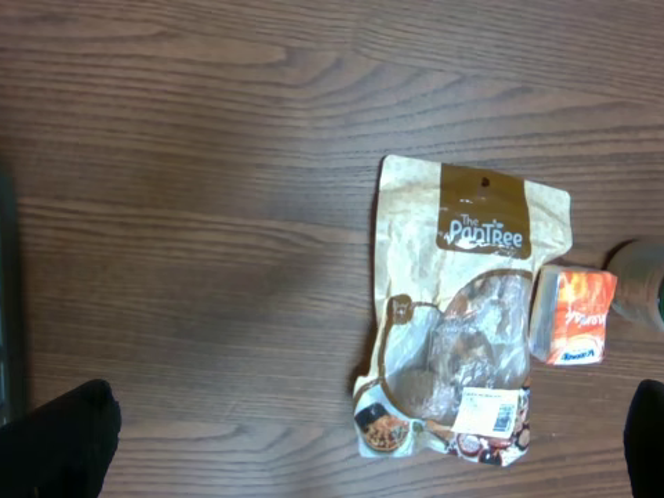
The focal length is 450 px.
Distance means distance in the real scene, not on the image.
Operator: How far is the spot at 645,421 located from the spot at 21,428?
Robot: That's roughly 11.1 cm.
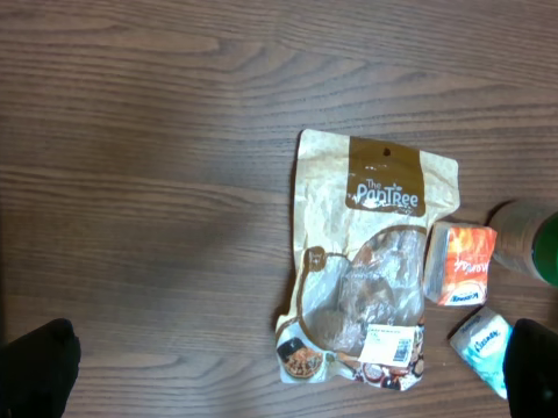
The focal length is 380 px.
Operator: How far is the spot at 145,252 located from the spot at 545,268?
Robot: That's roughly 33.1 cm.
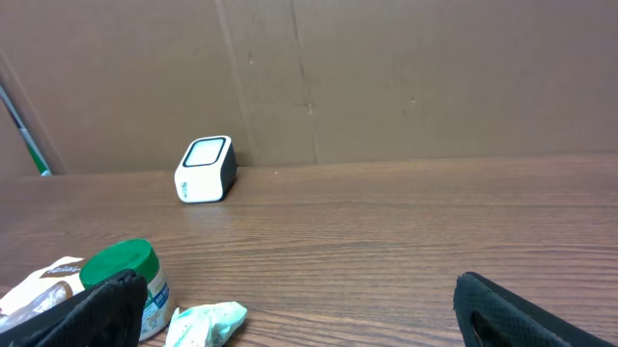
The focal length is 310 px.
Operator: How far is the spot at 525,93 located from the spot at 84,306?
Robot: That's roughly 63.3 cm.
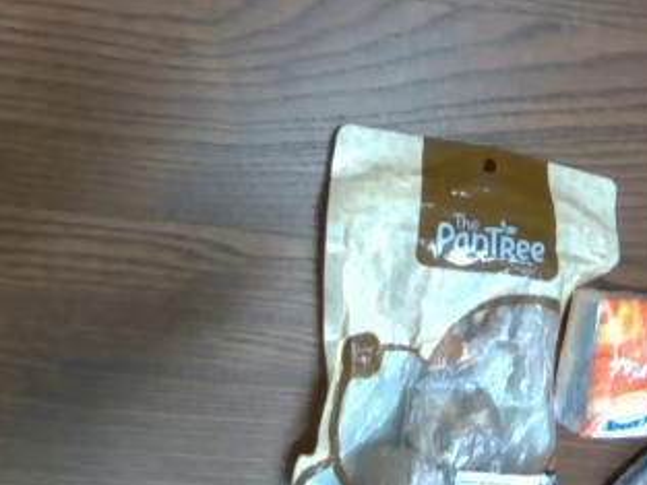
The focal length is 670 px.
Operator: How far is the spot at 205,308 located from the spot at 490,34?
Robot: That's roughly 19.9 cm.
